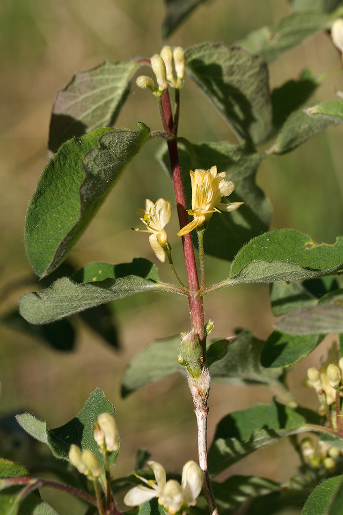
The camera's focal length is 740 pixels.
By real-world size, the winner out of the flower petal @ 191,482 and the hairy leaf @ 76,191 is the hairy leaf.
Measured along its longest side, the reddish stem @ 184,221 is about 73 mm.
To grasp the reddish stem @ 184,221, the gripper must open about 3 mm.
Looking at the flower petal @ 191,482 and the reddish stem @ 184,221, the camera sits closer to the flower petal.
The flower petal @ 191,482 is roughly 5 mm across.
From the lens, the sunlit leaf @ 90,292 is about 189 mm away.
